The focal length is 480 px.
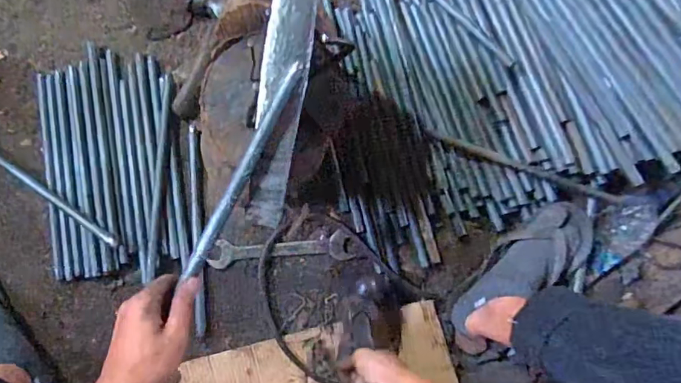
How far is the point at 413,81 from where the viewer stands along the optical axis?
31.48 inches

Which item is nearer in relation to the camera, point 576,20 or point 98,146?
point 98,146

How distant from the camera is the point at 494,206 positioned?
0.808 metres

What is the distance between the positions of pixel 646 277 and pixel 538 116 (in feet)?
1.109

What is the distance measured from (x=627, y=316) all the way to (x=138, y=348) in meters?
0.797

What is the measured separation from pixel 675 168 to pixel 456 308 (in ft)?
1.206

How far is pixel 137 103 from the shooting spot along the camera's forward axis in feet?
2.447

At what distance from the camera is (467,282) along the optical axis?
801 millimetres

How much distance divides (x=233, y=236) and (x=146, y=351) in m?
0.382

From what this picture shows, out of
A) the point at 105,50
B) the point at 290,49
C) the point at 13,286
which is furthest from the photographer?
the point at 105,50

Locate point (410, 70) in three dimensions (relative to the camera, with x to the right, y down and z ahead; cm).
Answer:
(10.5, -19.2, 80.1)

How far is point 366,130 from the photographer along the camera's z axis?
31.38 inches

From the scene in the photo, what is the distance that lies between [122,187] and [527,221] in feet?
2.129

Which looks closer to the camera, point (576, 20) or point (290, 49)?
point (290, 49)

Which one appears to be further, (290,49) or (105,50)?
(105,50)

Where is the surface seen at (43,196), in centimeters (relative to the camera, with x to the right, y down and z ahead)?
(-45.9, 0.8, 67.8)

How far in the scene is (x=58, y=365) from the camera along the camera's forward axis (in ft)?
2.141

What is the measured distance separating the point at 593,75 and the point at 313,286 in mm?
530

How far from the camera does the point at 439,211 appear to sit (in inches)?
31.28

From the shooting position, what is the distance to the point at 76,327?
0.662 meters

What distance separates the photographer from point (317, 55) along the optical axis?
0.796 m

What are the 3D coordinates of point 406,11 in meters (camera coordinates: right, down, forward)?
(0.101, -0.294, 0.826)

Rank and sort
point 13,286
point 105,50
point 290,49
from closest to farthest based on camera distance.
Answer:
point 290,49 < point 13,286 < point 105,50
